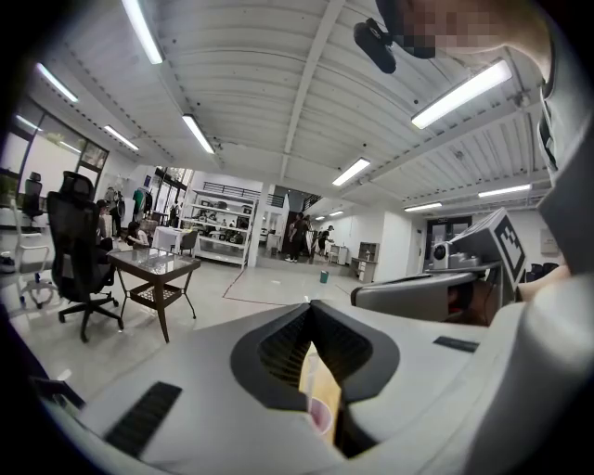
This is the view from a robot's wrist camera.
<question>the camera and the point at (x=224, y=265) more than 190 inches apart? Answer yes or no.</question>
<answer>no</answer>
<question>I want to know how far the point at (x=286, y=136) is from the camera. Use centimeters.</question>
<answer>221.3 centimeters</answer>
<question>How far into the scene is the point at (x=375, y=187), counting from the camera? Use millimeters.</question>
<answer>3520 millimeters</answer>
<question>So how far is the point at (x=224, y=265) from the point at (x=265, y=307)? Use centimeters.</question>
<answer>197.5 centimeters</answer>
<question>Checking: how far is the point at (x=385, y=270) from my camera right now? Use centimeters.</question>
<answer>400.4 centimeters</answer>
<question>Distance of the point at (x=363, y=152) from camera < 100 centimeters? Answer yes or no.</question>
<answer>no</answer>
